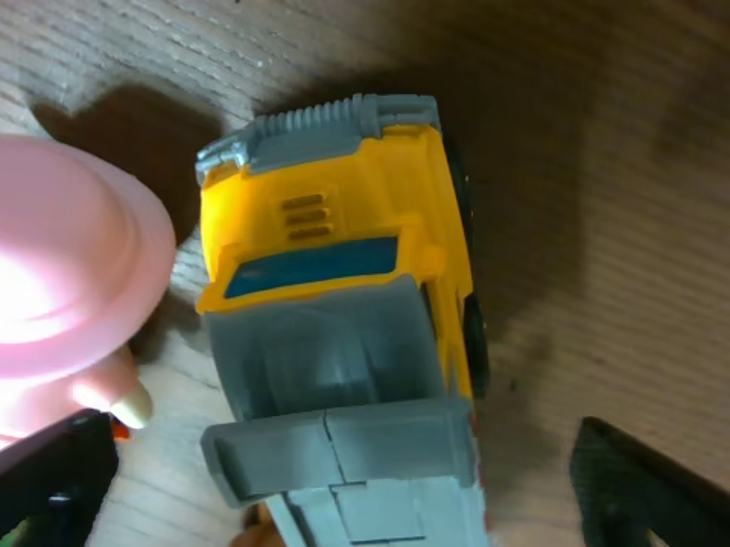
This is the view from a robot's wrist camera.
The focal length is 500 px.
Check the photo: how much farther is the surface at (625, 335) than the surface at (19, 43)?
41 mm
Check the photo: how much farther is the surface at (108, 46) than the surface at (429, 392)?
34 mm
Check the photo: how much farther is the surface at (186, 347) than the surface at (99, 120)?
39 mm
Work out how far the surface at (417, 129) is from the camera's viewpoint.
101 mm
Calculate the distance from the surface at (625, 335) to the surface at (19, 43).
195 mm
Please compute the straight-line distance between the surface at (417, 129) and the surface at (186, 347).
115 mm
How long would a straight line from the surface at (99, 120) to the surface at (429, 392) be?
114 mm
